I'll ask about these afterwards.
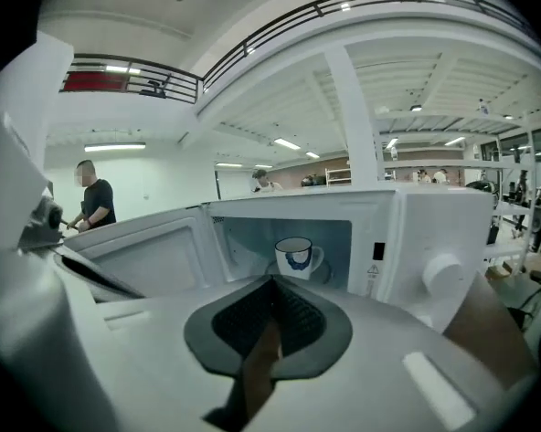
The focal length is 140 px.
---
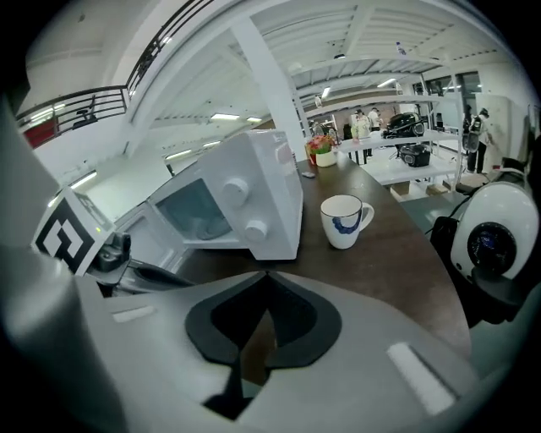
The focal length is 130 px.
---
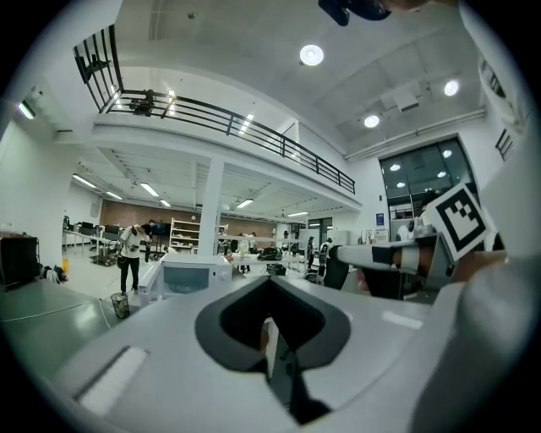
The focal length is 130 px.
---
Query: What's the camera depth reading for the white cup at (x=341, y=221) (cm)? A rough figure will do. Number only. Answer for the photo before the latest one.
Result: 20
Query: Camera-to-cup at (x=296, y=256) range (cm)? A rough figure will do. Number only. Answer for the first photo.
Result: 24
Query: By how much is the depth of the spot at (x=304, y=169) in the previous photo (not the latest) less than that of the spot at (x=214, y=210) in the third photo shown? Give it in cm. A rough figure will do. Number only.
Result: 93
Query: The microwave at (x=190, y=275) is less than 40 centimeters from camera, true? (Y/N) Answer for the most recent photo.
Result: N
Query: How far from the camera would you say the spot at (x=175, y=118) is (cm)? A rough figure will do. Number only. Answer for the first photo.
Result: 179
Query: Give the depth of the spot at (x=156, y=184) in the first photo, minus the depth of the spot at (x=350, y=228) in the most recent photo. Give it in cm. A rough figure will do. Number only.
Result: -214
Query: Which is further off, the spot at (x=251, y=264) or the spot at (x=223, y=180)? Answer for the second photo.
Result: spot at (x=251, y=264)
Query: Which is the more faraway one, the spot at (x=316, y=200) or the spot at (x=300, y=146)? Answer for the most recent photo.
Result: spot at (x=316, y=200)
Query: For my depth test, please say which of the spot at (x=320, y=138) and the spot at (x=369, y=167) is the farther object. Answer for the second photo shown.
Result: spot at (x=369, y=167)
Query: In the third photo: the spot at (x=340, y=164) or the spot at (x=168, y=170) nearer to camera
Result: spot at (x=168, y=170)
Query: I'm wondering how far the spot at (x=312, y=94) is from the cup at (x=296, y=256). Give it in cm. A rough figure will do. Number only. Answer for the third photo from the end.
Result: 265
